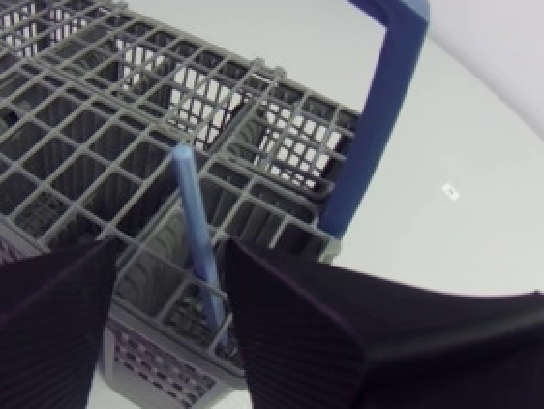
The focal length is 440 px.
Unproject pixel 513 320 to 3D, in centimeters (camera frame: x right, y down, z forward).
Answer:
(3.0, 1.5, 4.7)

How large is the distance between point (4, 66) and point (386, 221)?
0.961 feet

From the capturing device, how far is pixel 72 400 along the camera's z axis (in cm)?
7.0

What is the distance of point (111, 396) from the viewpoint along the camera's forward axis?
0.686 ft

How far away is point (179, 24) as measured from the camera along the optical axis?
451 millimetres

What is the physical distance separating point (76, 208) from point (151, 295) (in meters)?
0.039

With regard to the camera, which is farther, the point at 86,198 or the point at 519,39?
the point at 519,39

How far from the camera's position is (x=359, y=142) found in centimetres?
13.1

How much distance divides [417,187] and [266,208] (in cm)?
26.9

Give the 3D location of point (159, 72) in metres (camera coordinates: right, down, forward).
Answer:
(-0.053, -0.063, 0.200)

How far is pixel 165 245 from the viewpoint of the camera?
14.2 centimetres

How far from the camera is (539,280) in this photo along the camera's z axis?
36.3cm

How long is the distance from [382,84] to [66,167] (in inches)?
4.28

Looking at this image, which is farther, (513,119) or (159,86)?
(513,119)

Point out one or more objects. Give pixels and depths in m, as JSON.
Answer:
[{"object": "blue-handled utensil", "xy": [194, 223], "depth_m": 0.104}]

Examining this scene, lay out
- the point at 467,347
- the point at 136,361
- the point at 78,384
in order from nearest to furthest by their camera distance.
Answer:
the point at 467,347
the point at 78,384
the point at 136,361

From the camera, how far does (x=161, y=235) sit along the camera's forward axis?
14.1cm

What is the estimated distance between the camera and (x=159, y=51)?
0.670ft
